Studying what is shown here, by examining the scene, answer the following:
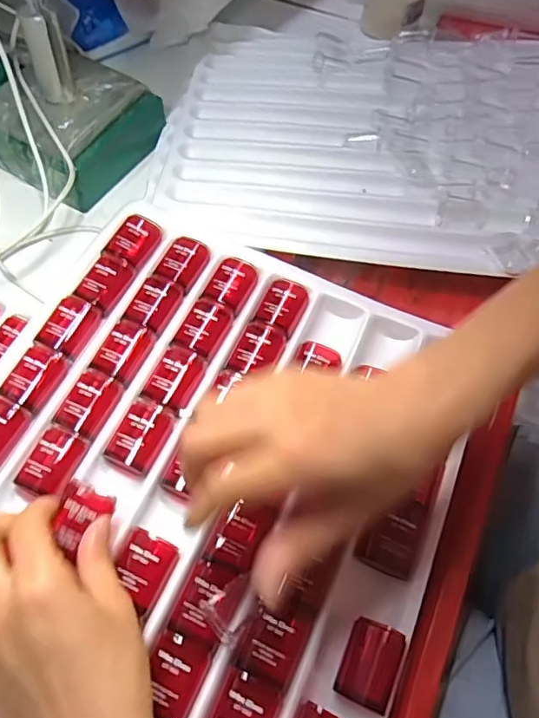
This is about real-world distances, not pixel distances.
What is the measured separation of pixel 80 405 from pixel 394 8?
1.870 ft

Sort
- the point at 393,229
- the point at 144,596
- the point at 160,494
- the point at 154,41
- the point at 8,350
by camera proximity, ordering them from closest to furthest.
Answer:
the point at 144,596 < the point at 160,494 < the point at 8,350 < the point at 393,229 < the point at 154,41

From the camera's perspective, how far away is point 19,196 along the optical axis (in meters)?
0.494

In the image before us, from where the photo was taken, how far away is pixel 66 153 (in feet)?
1.459

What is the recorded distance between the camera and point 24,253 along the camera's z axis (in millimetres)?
451

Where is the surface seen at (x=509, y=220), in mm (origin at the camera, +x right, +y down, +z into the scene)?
(195, -114, 457)

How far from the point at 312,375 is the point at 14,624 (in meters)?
0.173

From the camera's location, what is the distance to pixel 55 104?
46.8 centimetres

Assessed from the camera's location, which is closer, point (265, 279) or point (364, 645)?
point (364, 645)

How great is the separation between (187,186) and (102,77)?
0.134 m

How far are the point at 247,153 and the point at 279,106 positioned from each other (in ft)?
0.226

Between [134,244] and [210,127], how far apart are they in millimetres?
174

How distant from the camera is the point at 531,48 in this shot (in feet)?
1.863

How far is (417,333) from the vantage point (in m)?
0.403

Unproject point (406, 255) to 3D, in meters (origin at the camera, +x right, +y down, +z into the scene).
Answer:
(0.109, -0.083, 0.443)

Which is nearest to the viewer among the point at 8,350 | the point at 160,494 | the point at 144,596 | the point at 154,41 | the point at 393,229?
the point at 144,596

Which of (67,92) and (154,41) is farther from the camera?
(154,41)

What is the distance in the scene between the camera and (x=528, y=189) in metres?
0.468

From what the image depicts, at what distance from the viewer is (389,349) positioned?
1.382 ft

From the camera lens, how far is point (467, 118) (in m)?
0.498

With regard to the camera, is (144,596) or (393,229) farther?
(393,229)

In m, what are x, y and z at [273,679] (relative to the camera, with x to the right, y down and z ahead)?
(0.002, 0.168, 0.286)

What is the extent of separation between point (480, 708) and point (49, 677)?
0.964 ft
